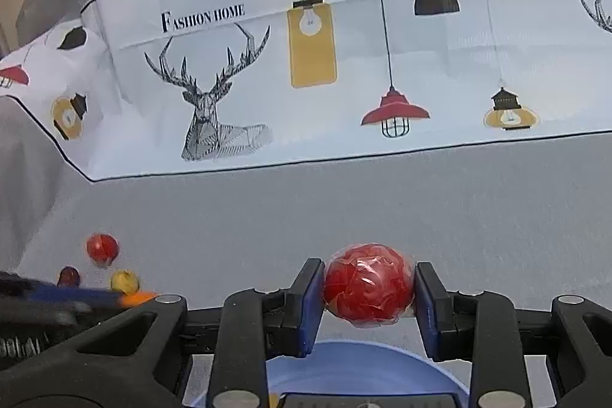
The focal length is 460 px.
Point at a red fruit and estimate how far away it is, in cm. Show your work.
Position in the image: (368, 279)
Opposite edges: (368, 244), (368, 325)
Apparent size = 325 − 244 = 81 px
Physical size ≈ 2.5 cm
Depth = focal length × physical size / apparent size = 460 × 2.5 / 81 = 14.2 cm
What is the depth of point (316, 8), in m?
0.57
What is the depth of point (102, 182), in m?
0.52
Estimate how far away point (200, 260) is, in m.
0.39
